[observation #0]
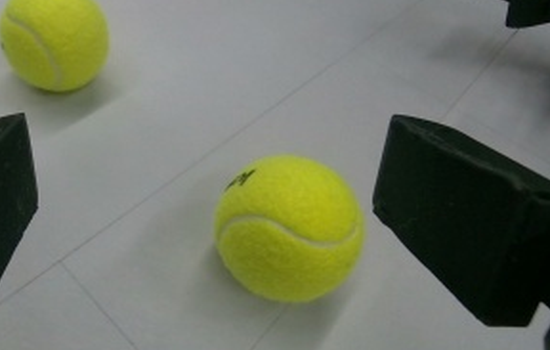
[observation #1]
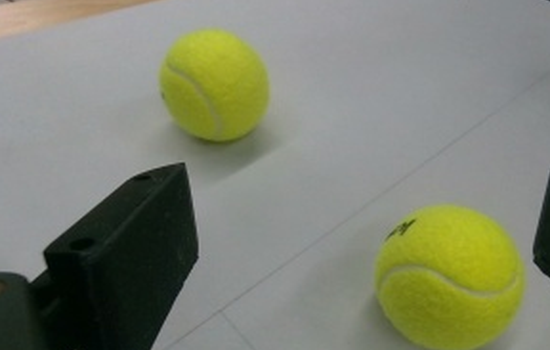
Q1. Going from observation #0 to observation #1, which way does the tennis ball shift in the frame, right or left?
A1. right

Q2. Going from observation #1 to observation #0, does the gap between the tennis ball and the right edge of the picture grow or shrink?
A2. grow

